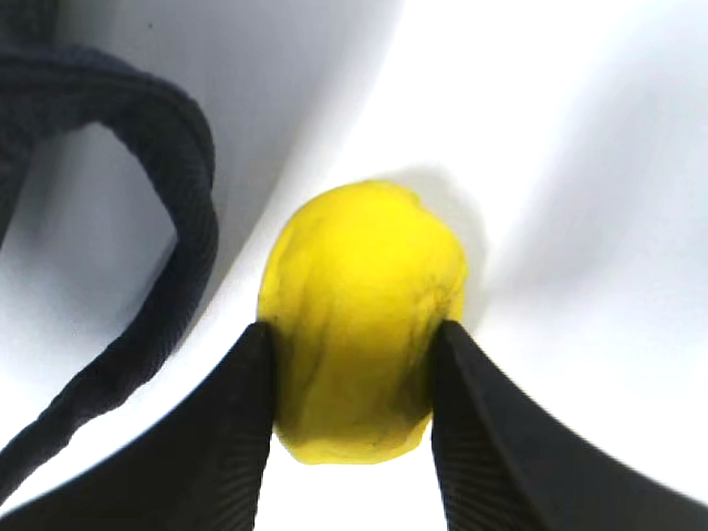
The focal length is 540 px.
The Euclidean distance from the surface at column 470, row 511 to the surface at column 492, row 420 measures 19 millimetres.
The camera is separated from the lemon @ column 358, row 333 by 107 millimetres.
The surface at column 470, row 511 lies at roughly 88 millimetres from the camera.
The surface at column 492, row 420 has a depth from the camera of 80 millimetres.
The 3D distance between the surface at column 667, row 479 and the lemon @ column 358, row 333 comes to 111 millimetres.
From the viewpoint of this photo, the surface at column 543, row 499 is 60 millimetres away.
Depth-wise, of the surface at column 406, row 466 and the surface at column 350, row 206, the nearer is the surface at column 350, row 206.
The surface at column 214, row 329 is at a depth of 174 millimetres.
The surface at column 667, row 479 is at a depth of 155 millimetres.
